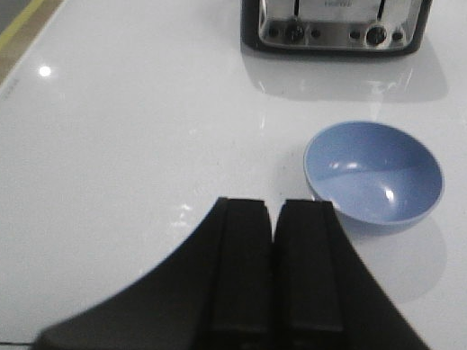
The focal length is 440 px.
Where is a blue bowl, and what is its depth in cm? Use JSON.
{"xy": [379, 175], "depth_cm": 48.2}
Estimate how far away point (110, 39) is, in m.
0.67
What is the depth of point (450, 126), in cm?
55.6
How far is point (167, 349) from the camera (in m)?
0.06
